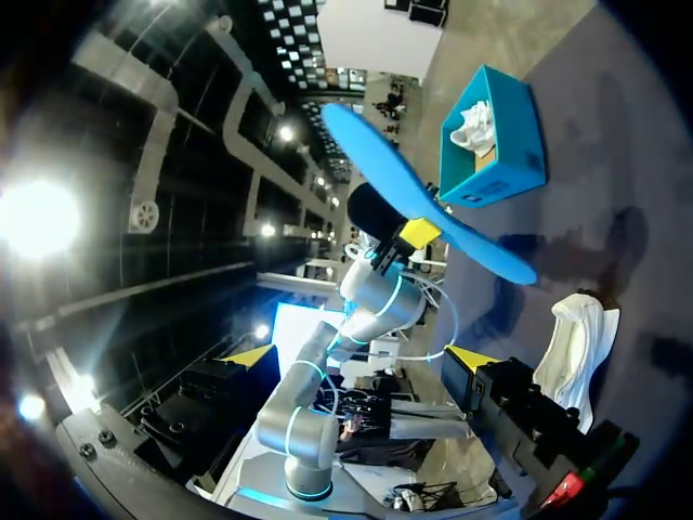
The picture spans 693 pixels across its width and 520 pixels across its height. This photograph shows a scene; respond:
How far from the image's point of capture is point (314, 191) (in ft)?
24.01

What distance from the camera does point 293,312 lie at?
1.96 m

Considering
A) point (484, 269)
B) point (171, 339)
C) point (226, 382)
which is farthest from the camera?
point (171, 339)

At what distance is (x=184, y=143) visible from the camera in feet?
10.26

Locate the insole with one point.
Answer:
(422, 205)

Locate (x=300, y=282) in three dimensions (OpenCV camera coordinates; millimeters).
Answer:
(-1767, 458, 6411)

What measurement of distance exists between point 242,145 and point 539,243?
6.36 m

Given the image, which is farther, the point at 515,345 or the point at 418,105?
the point at 418,105

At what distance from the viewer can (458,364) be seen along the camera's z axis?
0.294ft

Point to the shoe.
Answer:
[574, 346]

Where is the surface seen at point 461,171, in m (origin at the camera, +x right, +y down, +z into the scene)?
(0.350, -0.331, 0.695)

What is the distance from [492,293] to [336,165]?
7.54m

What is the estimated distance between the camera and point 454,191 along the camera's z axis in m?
0.58

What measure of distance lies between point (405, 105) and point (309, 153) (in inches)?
142.98

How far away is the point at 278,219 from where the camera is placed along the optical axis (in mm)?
7014

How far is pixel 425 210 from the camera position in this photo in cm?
17.4

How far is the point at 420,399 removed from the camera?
2858 mm

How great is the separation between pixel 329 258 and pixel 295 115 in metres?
5.09

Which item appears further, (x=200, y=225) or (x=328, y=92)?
(x=328, y=92)
